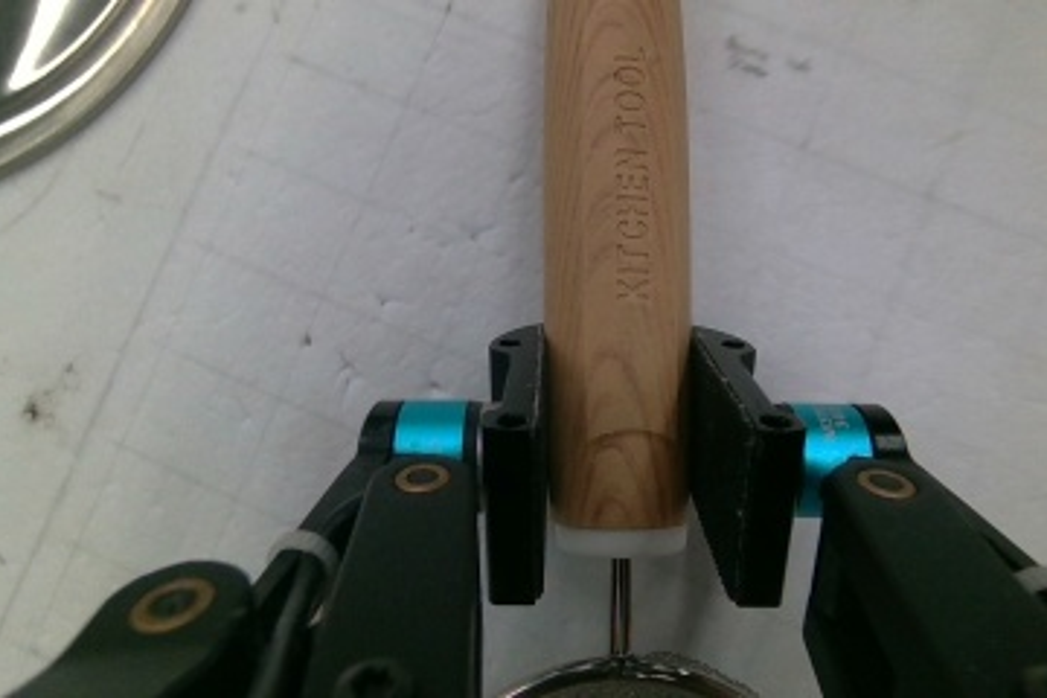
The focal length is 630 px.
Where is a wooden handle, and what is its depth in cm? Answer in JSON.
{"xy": [618, 111], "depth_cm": 8.6}
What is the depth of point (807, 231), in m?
0.114
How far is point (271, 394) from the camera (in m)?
0.115
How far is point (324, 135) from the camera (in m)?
0.118
